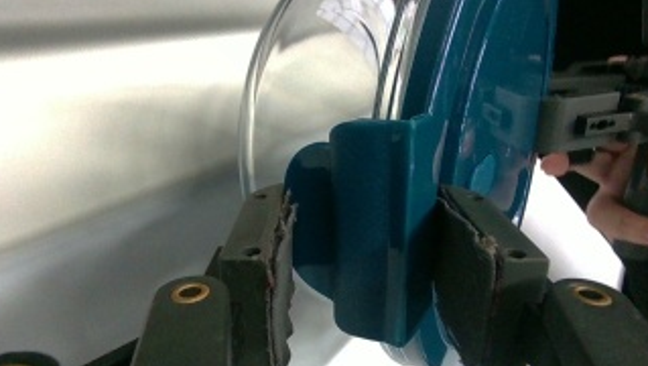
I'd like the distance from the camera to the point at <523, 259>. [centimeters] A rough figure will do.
Close to 7 cm.

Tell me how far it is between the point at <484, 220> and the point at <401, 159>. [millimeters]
Close to 21 mm.

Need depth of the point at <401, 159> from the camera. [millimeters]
Roughly 89 mm.

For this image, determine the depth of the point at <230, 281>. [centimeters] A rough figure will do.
7 cm or so.

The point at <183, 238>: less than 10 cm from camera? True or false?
False.

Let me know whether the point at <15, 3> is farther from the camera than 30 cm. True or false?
False.

